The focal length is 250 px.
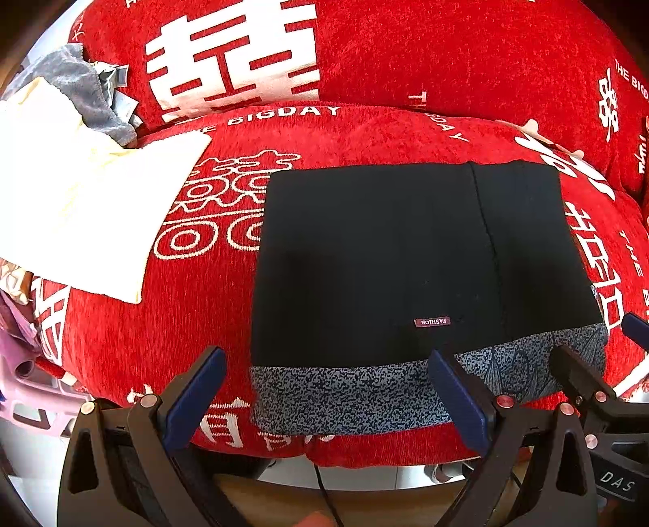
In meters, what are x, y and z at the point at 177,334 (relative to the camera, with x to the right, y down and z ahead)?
(-0.135, 0.052, 0.196)

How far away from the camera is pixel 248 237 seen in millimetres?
236

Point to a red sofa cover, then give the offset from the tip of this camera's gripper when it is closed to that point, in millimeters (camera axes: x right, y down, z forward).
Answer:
(364, 134), offset (61, -264, 223)

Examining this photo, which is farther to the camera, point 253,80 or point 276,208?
point 253,80

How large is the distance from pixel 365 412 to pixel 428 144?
35.3 cm

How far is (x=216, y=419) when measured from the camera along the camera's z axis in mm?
180

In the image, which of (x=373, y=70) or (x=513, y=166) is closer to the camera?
(x=513, y=166)

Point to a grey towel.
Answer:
(80,89)

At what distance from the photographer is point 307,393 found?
0.12m

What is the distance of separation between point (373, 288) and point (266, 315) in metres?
0.07

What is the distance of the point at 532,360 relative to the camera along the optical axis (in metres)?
0.11

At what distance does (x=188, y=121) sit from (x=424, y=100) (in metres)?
0.49

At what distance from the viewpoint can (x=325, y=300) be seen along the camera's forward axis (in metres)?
0.14

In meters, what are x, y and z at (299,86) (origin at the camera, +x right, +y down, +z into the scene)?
(-0.049, -0.355, 0.367)

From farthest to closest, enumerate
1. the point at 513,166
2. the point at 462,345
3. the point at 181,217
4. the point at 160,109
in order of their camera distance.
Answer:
the point at 160,109 > the point at 181,217 > the point at 513,166 > the point at 462,345

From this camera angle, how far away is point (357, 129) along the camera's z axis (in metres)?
0.37

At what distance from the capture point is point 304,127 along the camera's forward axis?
364mm

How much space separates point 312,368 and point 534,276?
6.22 inches

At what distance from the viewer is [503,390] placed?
0.358ft

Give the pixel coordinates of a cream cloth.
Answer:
(80, 202)
